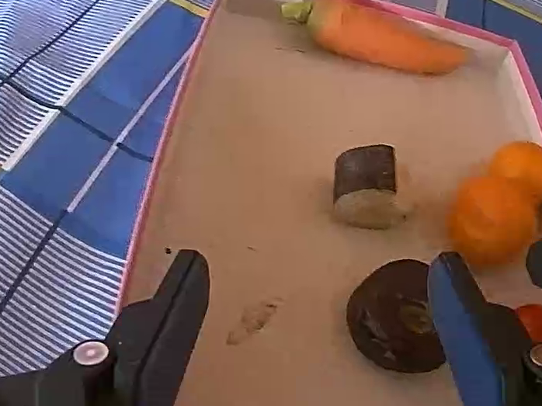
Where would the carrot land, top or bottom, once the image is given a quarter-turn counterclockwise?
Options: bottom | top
top
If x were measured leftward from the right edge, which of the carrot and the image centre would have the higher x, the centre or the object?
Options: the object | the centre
the centre
